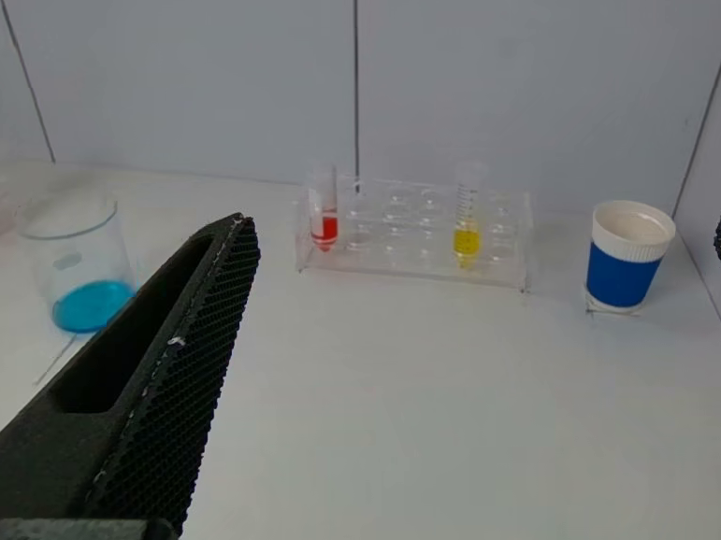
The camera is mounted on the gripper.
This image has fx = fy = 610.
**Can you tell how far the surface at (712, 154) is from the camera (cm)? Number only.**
62

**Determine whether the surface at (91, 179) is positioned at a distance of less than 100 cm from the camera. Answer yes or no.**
Yes.

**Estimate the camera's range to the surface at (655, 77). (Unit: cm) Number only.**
62

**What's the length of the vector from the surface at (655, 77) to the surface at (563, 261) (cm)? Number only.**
22

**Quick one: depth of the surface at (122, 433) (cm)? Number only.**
8

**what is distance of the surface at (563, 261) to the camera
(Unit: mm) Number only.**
645

